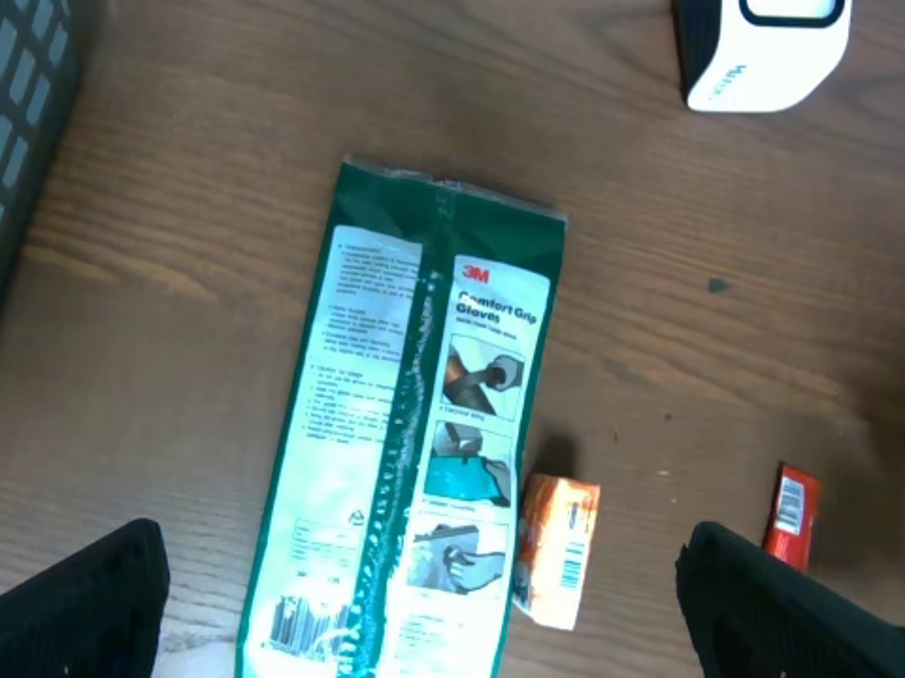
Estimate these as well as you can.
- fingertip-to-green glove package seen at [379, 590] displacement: left: 2.0 cm, down: 17.9 cm, forward: 15.2 cm
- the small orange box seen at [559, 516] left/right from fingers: right: 7.4 cm
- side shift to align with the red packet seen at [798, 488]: right: 24.6 cm
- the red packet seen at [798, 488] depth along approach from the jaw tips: 24.1 cm
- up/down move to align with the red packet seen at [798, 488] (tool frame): down: 18.8 cm
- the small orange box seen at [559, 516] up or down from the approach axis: down
